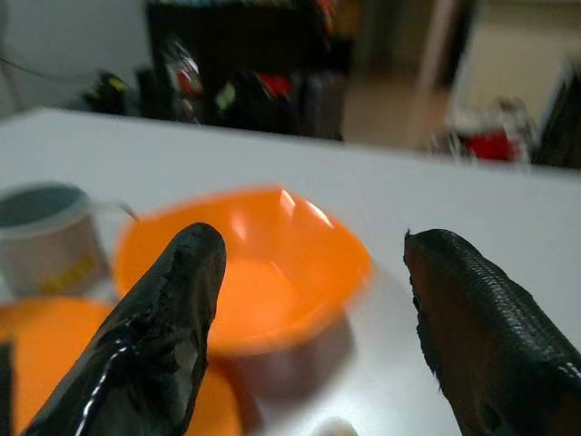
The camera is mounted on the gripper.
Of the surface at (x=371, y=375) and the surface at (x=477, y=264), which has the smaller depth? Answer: the surface at (x=477, y=264)
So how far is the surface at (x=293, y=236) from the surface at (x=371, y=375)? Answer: approximately 13.4 cm
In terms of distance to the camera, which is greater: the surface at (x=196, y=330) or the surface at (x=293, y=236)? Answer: the surface at (x=293, y=236)
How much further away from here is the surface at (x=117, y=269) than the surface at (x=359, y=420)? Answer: approximately 3.8 cm
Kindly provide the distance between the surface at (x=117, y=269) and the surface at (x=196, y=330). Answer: approximately 21.9 cm
